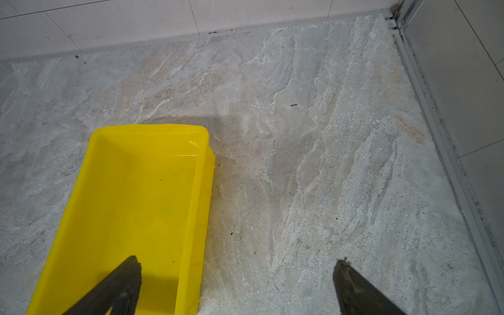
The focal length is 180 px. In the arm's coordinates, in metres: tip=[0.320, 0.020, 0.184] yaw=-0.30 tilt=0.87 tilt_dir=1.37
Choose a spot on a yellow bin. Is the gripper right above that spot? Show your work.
Yellow bin: pixel (202, 190)
Where the gripper would land: (258, 253)
Error right in the picture: about -0.069 m
Error up in the picture: about 0.074 m
Picture right, in the arm's axes = (cos(yaw), sin(yaw)) = (cos(-0.30), sin(-0.30)) = (0.955, -0.296)
Picture up, in the arm's axes = (-sin(yaw), cos(yaw)) = (0.296, 0.955)
Move = error right * picture right + error up * picture up = -0.069 * (0.955, -0.296) + 0.074 * (0.296, 0.955) = (-0.044, 0.091) m
New position = tip + move = (0.320, 0.020) + (-0.044, 0.091) = (0.276, 0.111) m
Distance to move = sqrt((-0.044)^2 + 0.091^2) = 0.101 m
Lined up (within 0.02 m)? 0.101 >= 0.02, so no
